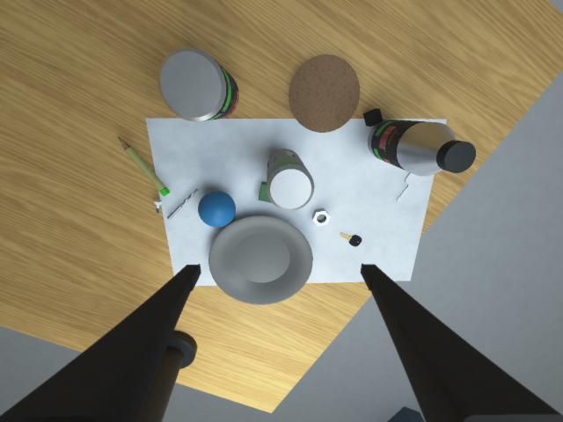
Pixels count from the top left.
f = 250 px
Q: From the camera, how far is the plate @ (260, 260)? [centimetres] No need to be exact. Leave out the unit.
A: 46
Q: distance from camera to the point at (406, 59)? [centimetres] No need to be exact. Leave out the unit.
A: 35
Q: I'd like to know which is nearer the camera: the ball @ (216, 208) or the nut @ (322, 221).
A: ball
Q: Not the pixel distance, the real one: how far is the nut @ (322, 221) from the bottle @ (420, 147)? [centimetres] No need to be exact. Leave out the unit.
A: 20
